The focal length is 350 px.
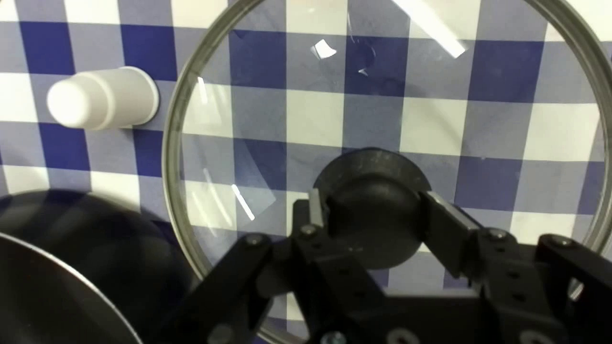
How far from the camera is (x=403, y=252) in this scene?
0.155 m

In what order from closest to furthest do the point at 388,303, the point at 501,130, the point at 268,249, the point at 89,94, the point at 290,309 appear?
the point at 388,303 < the point at 268,249 < the point at 89,94 < the point at 501,130 < the point at 290,309

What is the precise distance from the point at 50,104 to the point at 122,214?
103 mm

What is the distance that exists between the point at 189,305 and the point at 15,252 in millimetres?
345

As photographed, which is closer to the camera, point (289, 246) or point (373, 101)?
point (289, 246)

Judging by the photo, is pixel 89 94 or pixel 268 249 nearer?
pixel 268 249

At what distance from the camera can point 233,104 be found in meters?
0.273

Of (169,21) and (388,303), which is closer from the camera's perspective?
(388,303)

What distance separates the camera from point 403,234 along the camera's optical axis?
0.501 ft

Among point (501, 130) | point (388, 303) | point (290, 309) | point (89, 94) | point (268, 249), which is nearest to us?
point (388, 303)

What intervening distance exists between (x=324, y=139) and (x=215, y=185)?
99mm

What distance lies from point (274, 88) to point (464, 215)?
0.174 m

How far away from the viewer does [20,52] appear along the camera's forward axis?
29.1cm

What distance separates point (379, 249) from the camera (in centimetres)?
15.4

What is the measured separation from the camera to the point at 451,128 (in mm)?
256

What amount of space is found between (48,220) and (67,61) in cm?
13.4

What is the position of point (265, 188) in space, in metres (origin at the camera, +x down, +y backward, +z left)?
(0.012, -0.286, 0.034)

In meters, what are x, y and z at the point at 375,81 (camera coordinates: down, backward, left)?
(-0.066, -0.255, -0.050)

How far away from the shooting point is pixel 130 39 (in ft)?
0.908

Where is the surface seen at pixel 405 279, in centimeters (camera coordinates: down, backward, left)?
(8.9, -29.3, -8.2)

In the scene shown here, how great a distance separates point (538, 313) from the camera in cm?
8.0

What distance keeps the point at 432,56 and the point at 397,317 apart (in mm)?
214

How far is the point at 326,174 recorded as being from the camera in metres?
0.170
